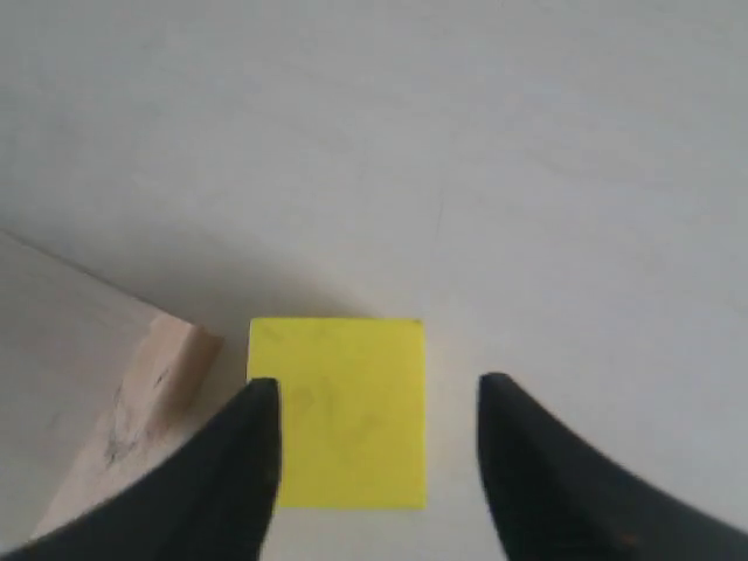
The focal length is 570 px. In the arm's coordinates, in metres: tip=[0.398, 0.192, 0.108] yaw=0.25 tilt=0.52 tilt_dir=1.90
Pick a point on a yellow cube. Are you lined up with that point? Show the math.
Yellow cube: pixel (352, 379)
Where the gripper would land: (381, 395)
Offset right in the image ≈ -0.009 m
Offset up in the image ≈ 0.004 m
Image right, in the arm's axes = (cos(yaw), sin(yaw)) = (cos(0.25), sin(0.25)) = (0.969, 0.247)
Image up, in the arm's axes = (-sin(yaw), cos(yaw)) = (-0.247, 0.969)
Move = offset right × image right + offset up × image up = -0.009 × (0.969, 0.247) + 0.004 × (-0.247, 0.969) = (-0.010, 0.002) m
Goal = tip + move = (0.398, 0.192) + (-0.010, 0.002) = (0.388, 0.194) m
Length of the move = √((-0.010)² + 0.002²) = 0.010 m
Lined up (within 0.02 m)? 0.010 < 0.02, so yes
